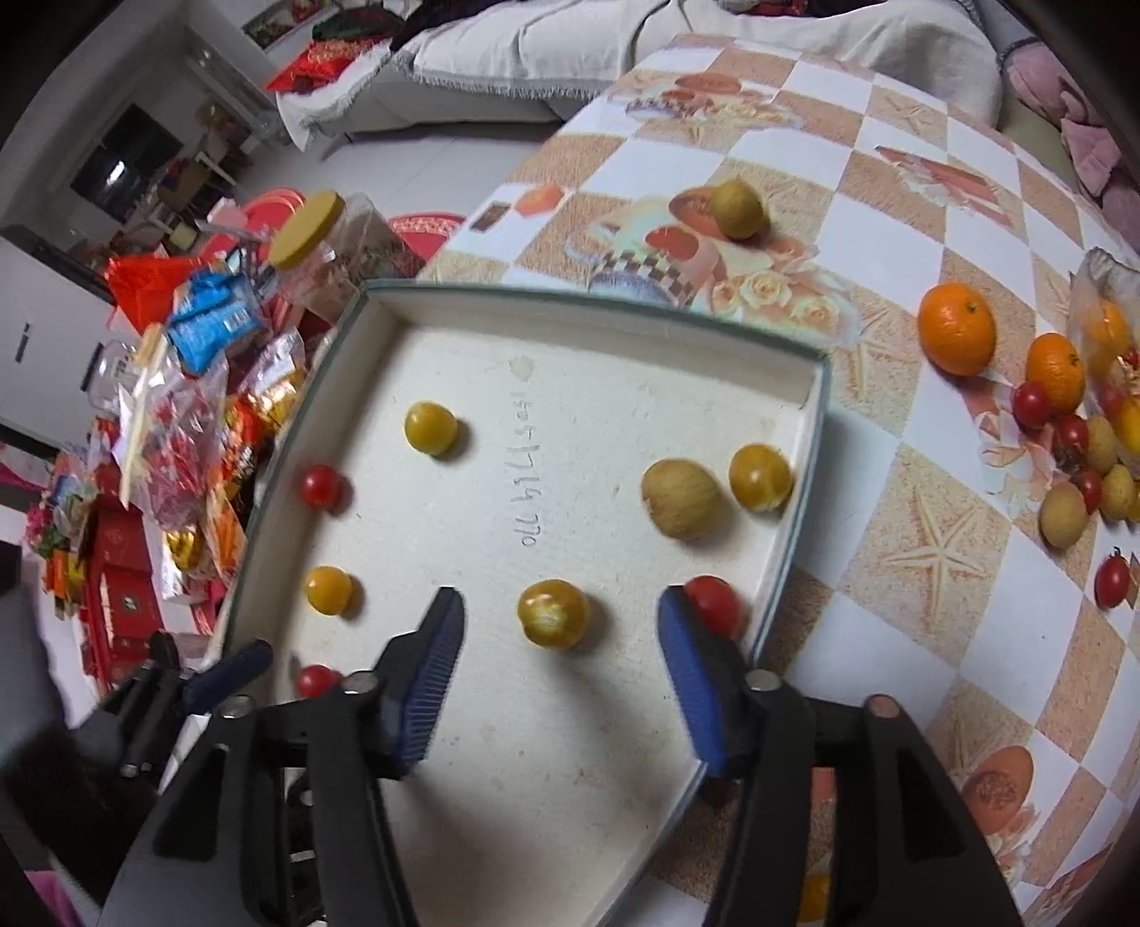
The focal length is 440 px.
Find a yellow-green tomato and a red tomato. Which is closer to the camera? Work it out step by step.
Yellow-green tomato: at (429, 426), depth ~ 16.9 cm
Red tomato: at (714, 600), depth ~ 12.2 cm
Depths: 12.2 < 16.9
Closer: red tomato
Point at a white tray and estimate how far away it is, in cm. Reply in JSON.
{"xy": [560, 767], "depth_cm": 13.7}
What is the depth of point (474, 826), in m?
0.139
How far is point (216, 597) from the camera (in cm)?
51.5
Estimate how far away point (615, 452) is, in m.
0.161
